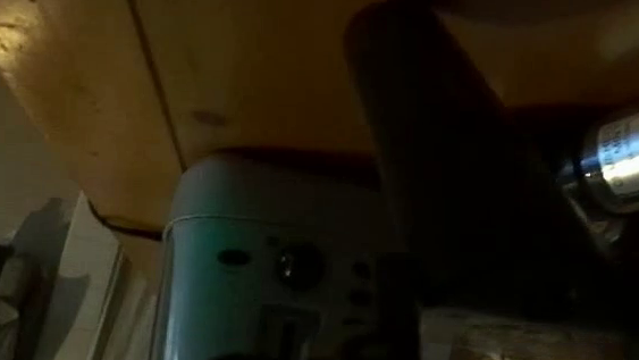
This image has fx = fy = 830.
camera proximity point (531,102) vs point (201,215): Point (531,102)
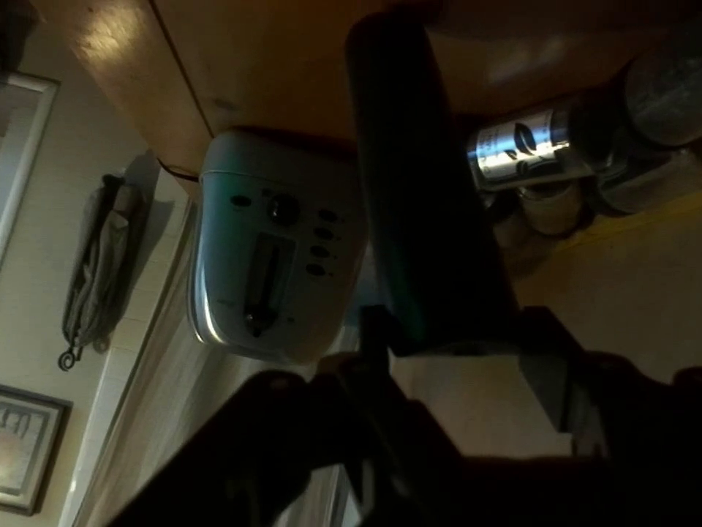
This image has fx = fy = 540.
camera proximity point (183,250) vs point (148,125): Point (148,125)
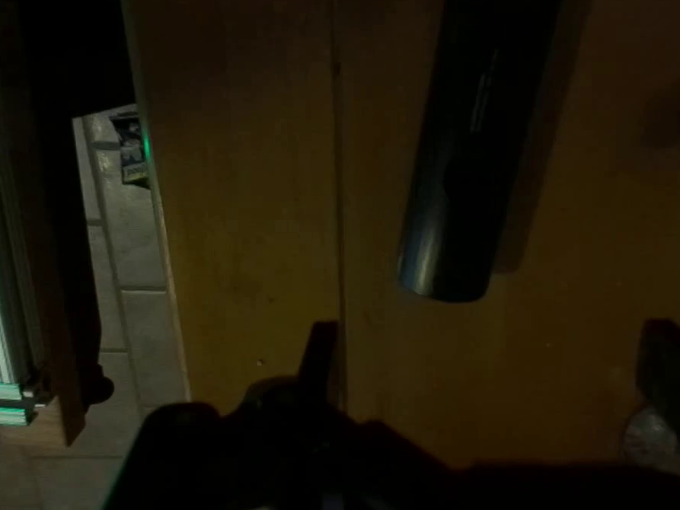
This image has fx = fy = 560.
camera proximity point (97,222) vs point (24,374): Point (24,374)
